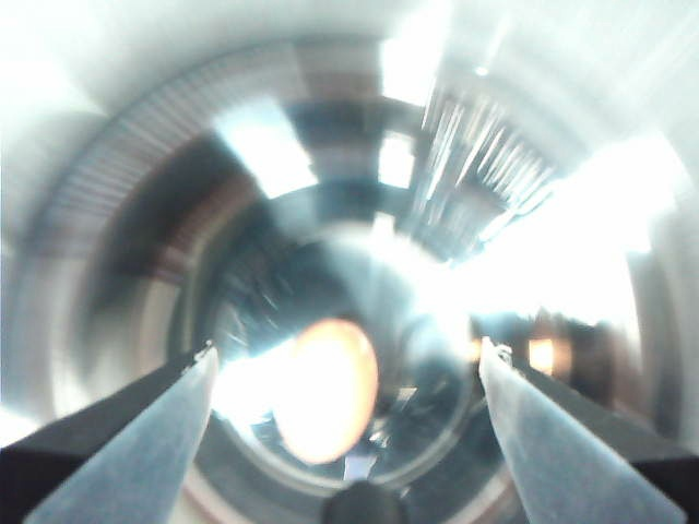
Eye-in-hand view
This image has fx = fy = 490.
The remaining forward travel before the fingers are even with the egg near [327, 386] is 100 mm.
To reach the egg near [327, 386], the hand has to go left.
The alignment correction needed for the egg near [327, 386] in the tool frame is 16 mm to the left and 82 mm down.
